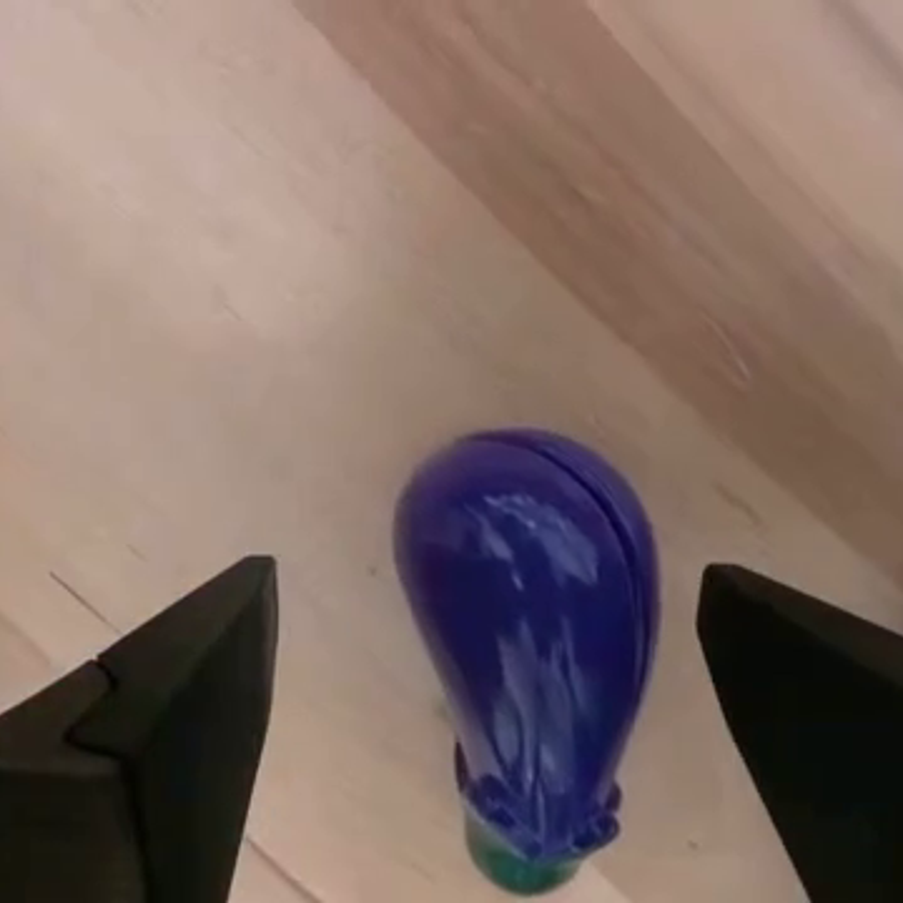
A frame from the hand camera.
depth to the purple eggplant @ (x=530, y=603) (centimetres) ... 10.6
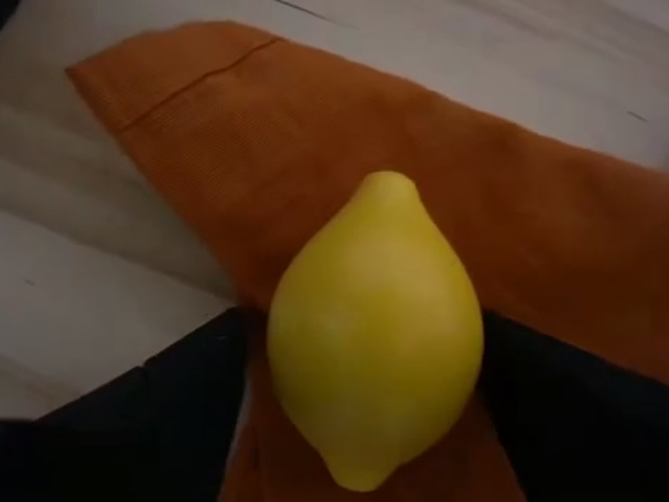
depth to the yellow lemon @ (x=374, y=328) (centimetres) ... 7.7
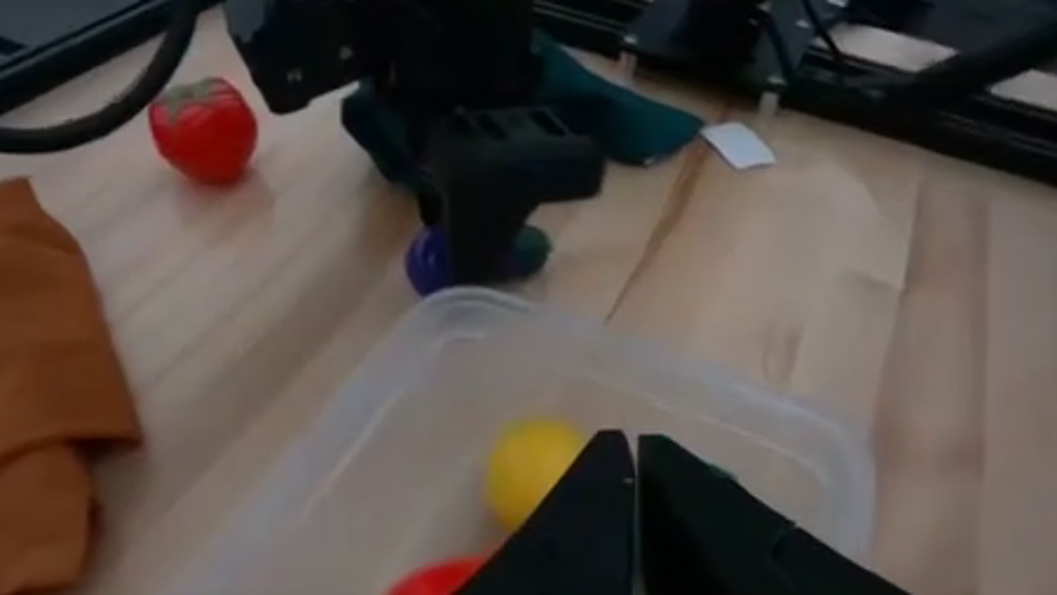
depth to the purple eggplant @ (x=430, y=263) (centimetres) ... 36.3
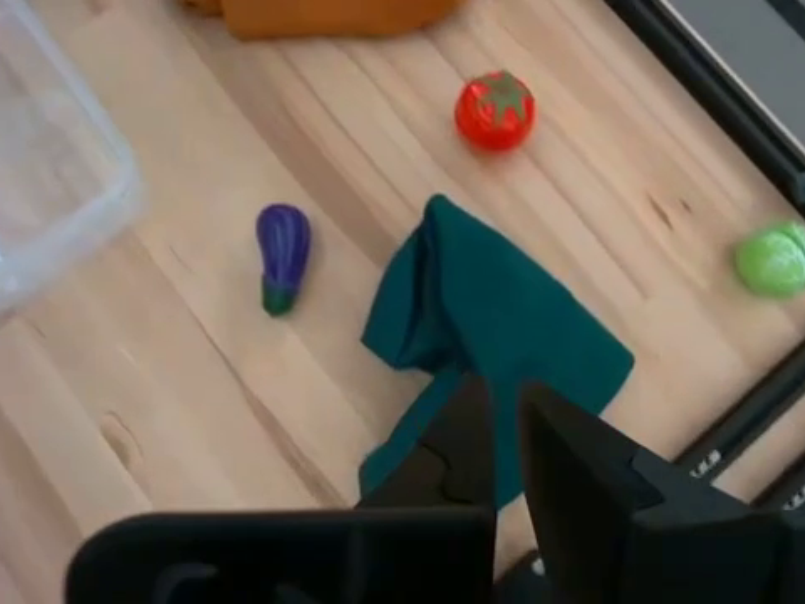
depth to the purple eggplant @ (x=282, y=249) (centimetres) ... 35.3
